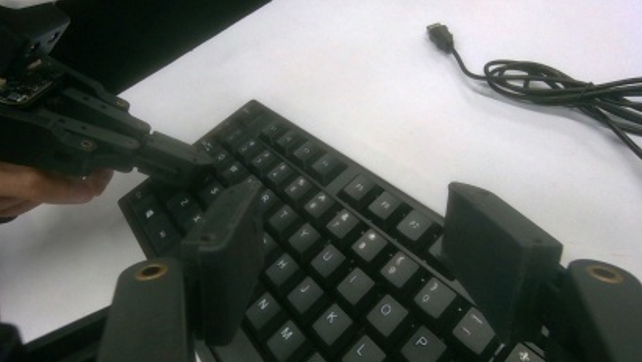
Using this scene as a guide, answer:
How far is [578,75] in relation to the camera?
0.231 meters

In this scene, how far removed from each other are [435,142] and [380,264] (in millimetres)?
104

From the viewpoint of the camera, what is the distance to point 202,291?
0.221 ft

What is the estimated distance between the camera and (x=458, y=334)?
13.0 cm

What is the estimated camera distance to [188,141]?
0.294 metres

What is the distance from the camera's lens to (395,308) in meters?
0.142

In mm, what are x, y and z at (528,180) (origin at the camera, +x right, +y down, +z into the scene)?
(117, 0, 190)

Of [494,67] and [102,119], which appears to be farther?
[494,67]

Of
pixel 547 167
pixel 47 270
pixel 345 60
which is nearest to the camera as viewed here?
pixel 547 167

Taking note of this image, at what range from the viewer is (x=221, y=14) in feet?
1.510

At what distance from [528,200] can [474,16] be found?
0.684 feet

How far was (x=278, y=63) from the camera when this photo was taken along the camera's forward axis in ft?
1.121

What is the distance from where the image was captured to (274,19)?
412 millimetres

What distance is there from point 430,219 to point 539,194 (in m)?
0.069

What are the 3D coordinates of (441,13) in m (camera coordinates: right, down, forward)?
(0.117, -0.163, 0.329)

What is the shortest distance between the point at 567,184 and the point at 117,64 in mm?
472

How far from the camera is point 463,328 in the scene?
131mm

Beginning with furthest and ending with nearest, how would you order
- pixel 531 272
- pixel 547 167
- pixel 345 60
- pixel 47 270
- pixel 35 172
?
pixel 345 60 → pixel 47 270 → pixel 547 167 → pixel 35 172 → pixel 531 272

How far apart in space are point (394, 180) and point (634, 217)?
119mm

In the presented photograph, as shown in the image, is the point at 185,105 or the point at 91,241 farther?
the point at 185,105

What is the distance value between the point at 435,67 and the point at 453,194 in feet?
0.703

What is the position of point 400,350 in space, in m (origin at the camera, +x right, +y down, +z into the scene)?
(0.031, 0.067, 0.132)

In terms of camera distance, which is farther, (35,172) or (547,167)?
(547,167)
